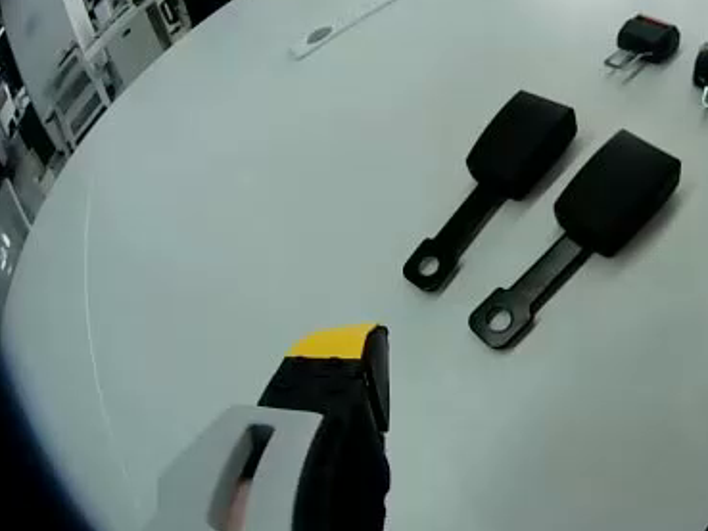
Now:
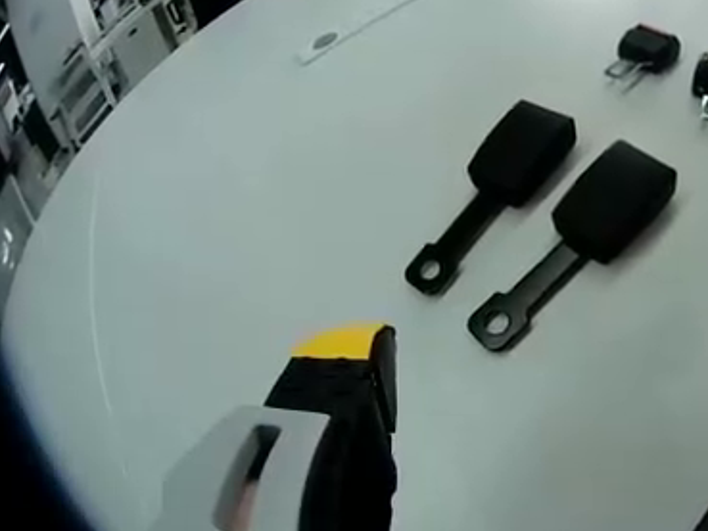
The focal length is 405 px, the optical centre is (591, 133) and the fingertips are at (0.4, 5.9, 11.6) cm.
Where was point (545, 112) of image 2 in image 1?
[545, 102]
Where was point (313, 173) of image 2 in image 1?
[307, 167]
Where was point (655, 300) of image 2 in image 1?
[660, 293]
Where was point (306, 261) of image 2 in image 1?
[298, 256]
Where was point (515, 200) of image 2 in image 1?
[515, 192]
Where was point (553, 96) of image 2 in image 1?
[552, 86]
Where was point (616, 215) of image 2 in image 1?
[619, 206]
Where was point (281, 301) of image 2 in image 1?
[272, 297]
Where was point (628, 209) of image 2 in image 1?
[631, 201]
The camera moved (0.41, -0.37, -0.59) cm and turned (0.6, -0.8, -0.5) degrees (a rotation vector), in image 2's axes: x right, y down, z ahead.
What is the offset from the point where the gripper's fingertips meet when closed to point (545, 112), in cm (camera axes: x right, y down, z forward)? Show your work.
In image 1: (545, 102)
Lens distortion: small
Corrected for the turn = (545, 102) rotated by (-0.6, 0.8, 0.5) degrees = (551, 106)
Disparity in x = 551 − 545 = 6 px, too small to triangulate
Estimated depth ≈ 28.6 cm
Right of the camera = (x − centre x) × depth / focal length = (545 − 591) × 28.6 / 405 = -3.2 cm
Down from the camera = (y − centre y) × depth / focal length = (112 − 133) × 28.6 / 405 = -1.5 cm
Offset = (right, down, depth) − fingertips = (-3.2, -1.5, 28.6) − (0.4, 5.9, 11.6) = (-3.6, -7.4, 17.0) cm
Is that point where the fingertips would close? no
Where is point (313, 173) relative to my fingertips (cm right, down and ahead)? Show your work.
In image 1: (307, 167)
Lens distortion: too large to triangulate
Estimated depth ≈ 26.4 cm
Right of the camera ≈ -21.9 cm
Down from the camera ≈ 3.1 cm
Offset = (right, down, depth) − fingertips = (-21.9, 3.1, 26.4) − (0.4, 5.9, 11.6) = (-22.3, -2.8, 14.8) cm
Is that point where the fingertips would close? no
